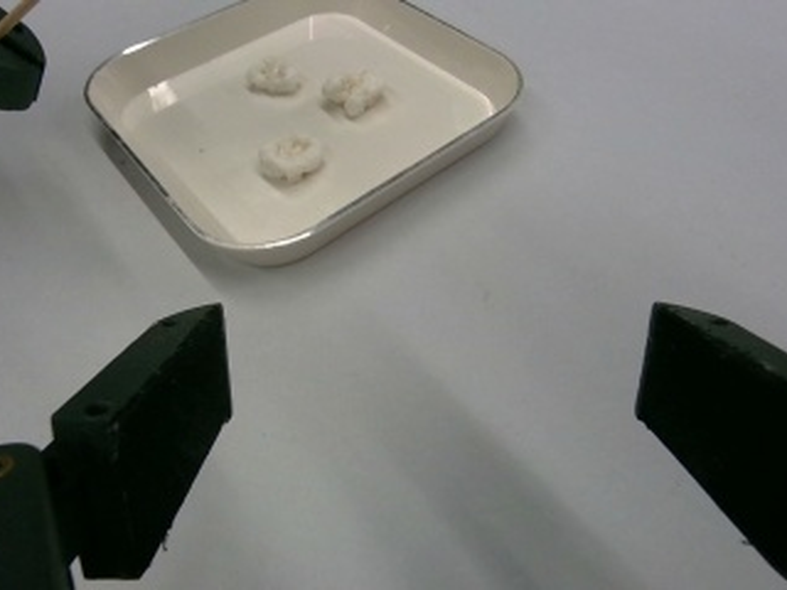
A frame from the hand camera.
Measured side to side, is the white cauliflower floret at (352,92) larger than 2 inches? -> nope
How far away from the viewer does the white tray at (178,106) sit? -> 9.7 inches
What distance is there between the white cauliflower floret at (352,92) and the stick at (1,30)? -> 4.9 inches
